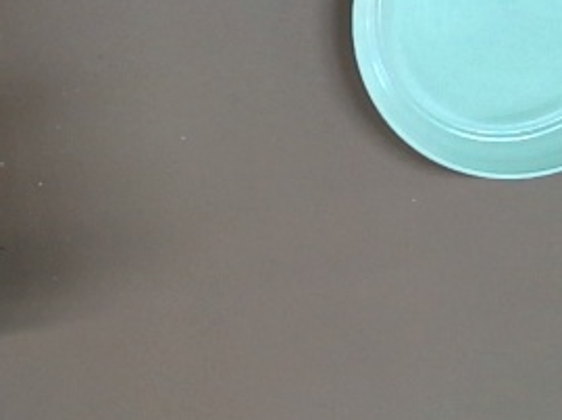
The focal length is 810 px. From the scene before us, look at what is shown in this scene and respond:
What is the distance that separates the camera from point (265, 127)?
1.643 ft

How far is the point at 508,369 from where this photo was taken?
0.579 m

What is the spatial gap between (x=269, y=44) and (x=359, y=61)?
0.178 ft

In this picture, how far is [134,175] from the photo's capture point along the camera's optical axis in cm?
50.1

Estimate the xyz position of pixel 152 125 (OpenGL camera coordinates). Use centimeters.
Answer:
(-8.0, 5.2, -49.2)

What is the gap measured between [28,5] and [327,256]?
0.809 feet

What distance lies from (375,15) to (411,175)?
0.107 m

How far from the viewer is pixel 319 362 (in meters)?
0.562

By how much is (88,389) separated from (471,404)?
0.263m

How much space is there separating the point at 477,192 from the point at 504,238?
37 millimetres

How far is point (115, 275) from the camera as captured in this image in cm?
52.3

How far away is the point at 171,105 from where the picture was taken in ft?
1.603

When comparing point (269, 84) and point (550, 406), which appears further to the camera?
point (550, 406)

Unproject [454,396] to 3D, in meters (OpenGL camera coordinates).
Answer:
(0.116, -0.126, -0.581)

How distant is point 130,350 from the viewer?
54.3cm

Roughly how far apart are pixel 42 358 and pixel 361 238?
0.746 ft

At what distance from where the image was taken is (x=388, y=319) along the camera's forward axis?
1.823ft

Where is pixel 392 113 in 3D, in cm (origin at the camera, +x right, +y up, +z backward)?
(6.4, 5.8, -48.8)

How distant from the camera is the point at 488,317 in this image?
0.563 m

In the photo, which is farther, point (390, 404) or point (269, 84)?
point (390, 404)
